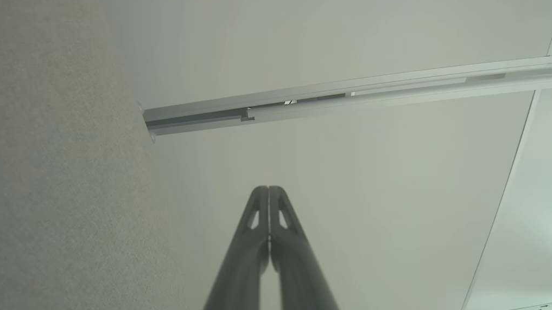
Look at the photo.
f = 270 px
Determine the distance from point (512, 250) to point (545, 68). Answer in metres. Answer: 0.640 metres
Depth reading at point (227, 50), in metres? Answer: 0.597 metres
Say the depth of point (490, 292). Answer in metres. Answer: 0.994 metres
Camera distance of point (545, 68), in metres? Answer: 0.629 metres
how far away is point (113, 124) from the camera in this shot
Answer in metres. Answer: 0.273 metres
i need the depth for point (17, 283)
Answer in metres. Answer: 0.139 metres
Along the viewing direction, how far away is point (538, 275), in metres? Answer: 0.968 metres
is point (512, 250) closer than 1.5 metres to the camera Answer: Yes
